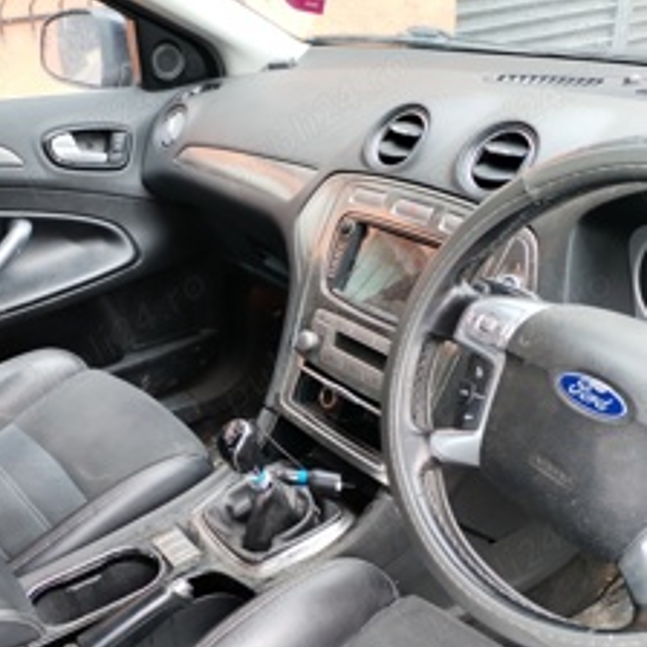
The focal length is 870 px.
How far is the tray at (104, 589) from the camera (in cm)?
97.2
